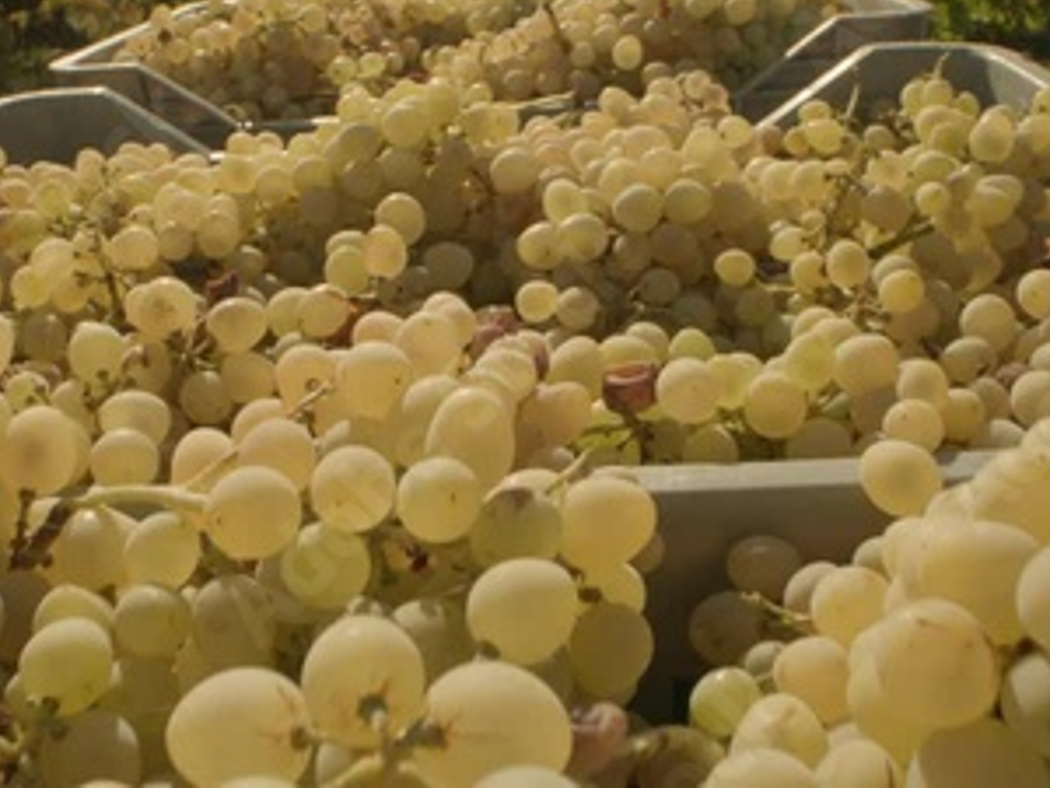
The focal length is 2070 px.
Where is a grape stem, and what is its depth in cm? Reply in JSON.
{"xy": [145, 499], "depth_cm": 39.4}
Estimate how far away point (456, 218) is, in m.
0.532
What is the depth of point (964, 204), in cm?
51.0
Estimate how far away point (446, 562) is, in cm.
38.2
